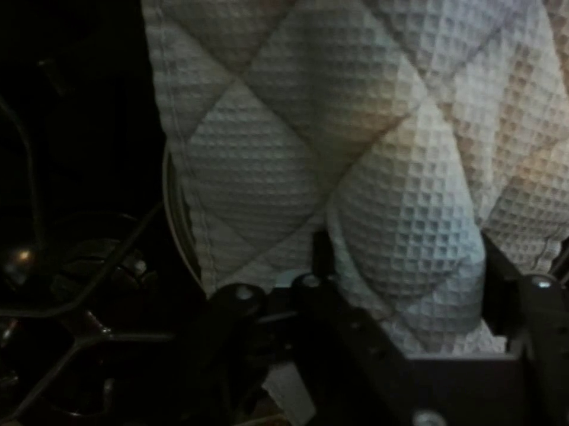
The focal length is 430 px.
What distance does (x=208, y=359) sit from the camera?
0.093 m

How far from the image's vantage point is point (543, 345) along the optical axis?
3.43 inches

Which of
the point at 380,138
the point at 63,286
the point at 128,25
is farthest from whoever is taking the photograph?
the point at 63,286

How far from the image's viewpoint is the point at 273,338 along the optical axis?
0.383 ft

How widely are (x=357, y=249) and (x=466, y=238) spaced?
0.114ft

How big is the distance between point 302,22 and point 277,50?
0.040 ft

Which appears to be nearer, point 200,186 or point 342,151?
point 342,151

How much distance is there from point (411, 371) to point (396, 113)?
0.075 metres

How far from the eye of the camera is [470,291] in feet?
0.457

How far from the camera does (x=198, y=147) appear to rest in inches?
5.99

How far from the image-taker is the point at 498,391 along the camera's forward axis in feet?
0.275

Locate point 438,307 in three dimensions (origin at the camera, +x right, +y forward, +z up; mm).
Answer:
(51, 141, -32)

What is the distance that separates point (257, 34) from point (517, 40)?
0.080 m

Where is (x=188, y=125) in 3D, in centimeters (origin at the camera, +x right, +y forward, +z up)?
(-3.2, 15.1, 3.0)

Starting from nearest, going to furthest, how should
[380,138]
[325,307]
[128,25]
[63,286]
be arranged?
[325,307] < [380,138] < [128,25] < [63,286]

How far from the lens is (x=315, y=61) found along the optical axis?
131mm

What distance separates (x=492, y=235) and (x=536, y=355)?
82mm

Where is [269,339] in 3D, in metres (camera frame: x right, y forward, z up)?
(-0.004, 0.117, -0.034)

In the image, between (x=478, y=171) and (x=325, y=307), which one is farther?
(x=478, y=171)

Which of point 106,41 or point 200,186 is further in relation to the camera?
point 106,41

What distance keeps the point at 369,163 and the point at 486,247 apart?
0.051 m

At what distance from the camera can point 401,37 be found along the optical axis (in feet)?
0.391

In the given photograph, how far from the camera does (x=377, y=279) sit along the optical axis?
143 mm
